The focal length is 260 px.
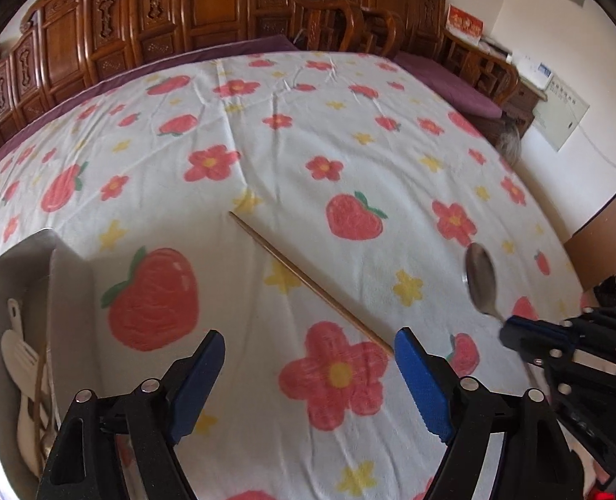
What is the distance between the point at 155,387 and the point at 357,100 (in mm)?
393

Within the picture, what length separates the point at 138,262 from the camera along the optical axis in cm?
17.1

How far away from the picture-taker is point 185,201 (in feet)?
0.667

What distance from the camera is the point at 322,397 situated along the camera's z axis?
0.458ft

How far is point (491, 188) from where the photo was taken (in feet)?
0.886

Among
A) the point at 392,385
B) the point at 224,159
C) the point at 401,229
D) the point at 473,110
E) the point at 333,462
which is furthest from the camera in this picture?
the point at 473,110

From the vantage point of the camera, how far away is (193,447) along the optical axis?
0.112 m

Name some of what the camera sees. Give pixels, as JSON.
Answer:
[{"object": "white box", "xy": [65, 314]}, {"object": "pale plastic spatula", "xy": [17, 347]}]

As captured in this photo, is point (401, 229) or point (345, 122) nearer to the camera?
point (401, 229)

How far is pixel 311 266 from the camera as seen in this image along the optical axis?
0.185m

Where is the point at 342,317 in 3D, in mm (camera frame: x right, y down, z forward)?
(23, 45, 167)

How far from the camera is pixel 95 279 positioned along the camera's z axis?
0.157m

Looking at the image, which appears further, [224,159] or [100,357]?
[224,159]

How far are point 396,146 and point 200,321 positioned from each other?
0.893 feet

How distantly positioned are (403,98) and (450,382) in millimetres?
436

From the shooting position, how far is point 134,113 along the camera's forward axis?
28.1 centimetres

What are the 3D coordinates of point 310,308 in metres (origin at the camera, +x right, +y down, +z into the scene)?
(0.002, 0.038, 0.169)

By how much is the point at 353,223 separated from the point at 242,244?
90 millimetres
